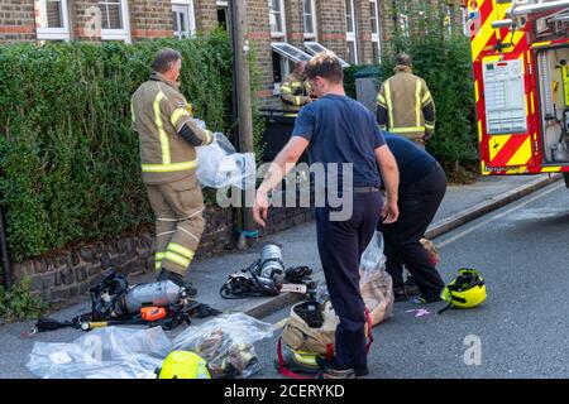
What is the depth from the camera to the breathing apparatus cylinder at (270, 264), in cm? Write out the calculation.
Opposite edges: (271, 243), (272, 280)
Actual size across the line of sight ≈ 31.6 cm
Apparent size = √((272 − 271)² + (280 − 243)²) = 37 px
Focal length ≈ 920 px
Depth = focal length × actual size ÷ apparent size = 920 × 31.6 ÷ 37 = 785.7 cm
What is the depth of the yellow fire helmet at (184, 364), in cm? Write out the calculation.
Opposite edges: (157, 375), (210, 375)
Actual size across the line of sight ≈ 29.4 cm
Apparent size = 210 − 157 = 53 px
Depth = focal length × actual size ÷ apparent size = 920 × 29.4 ÷ 53 = 510.3 cm
